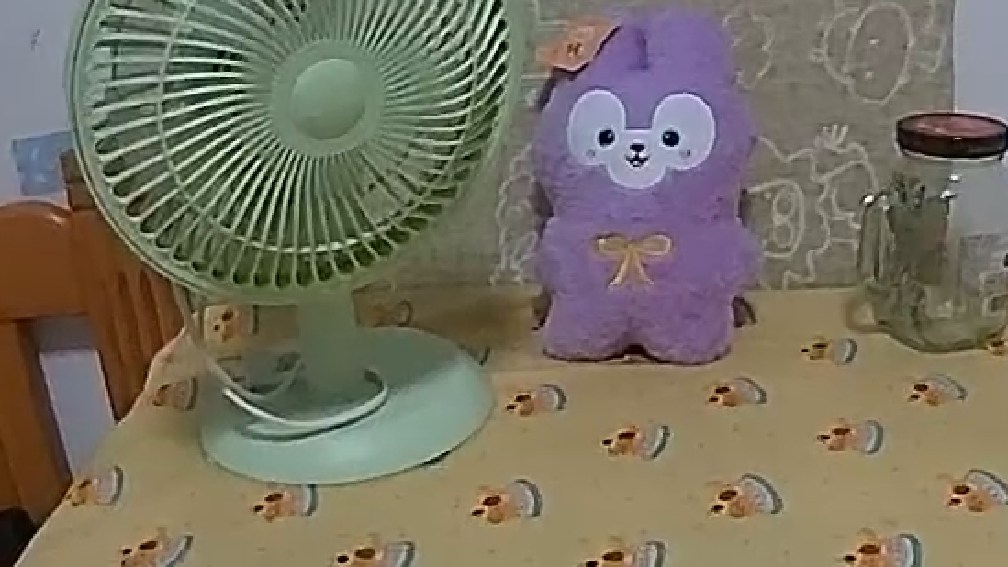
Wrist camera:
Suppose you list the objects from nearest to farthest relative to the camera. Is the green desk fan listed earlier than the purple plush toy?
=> yes
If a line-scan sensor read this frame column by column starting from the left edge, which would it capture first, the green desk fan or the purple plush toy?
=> the green desk fan
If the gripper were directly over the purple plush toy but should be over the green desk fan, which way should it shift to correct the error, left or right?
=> left
